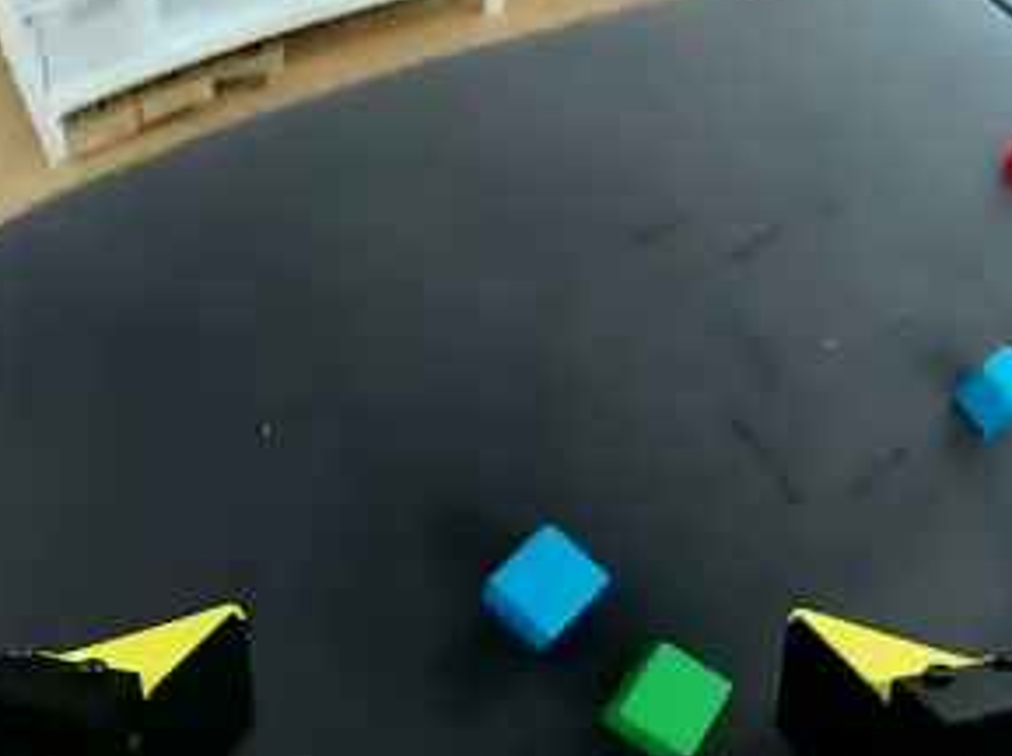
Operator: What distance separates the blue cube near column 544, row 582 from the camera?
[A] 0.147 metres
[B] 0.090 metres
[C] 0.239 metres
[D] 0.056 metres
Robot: C
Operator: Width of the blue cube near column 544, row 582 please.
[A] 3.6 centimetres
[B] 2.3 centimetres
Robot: A
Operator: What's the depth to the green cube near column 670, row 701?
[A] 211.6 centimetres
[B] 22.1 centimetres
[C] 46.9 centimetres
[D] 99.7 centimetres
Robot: B
